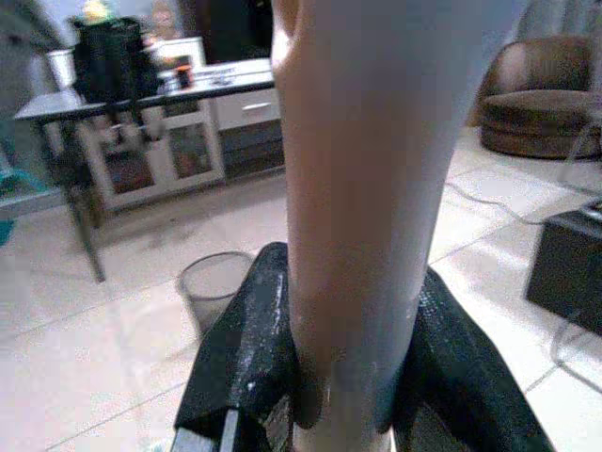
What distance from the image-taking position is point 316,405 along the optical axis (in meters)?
0.066

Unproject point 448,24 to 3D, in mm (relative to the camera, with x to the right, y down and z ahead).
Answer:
(17, -24, 45)

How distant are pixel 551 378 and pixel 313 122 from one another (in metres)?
1.148

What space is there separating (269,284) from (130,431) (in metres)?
1.063

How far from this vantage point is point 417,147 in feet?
0.172

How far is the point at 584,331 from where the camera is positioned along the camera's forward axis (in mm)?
1049

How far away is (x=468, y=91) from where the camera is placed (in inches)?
2.17

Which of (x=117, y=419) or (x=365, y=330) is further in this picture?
(x=117, y=419)

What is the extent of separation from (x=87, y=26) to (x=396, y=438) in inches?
52.29

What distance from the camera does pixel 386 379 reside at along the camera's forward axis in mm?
61

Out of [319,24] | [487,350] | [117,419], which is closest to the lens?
[319,24]

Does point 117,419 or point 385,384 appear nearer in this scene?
point 385,384

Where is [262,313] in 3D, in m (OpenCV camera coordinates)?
(-0.007, 0.014, 0.063)

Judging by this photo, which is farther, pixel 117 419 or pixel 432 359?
pixel 117 419

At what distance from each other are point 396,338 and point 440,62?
3.8cm

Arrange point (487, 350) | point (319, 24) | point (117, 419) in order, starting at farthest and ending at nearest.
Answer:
1. point (117, 419)
2. point (487, 350)
3. point (319, 24)

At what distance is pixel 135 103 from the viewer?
1.195 m

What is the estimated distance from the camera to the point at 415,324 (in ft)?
0.206

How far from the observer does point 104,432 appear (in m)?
0.922

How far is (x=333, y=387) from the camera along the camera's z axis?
62 mm

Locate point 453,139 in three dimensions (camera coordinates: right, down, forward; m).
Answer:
(0.024, -0.014, 0.061)

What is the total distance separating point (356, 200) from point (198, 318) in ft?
3.408
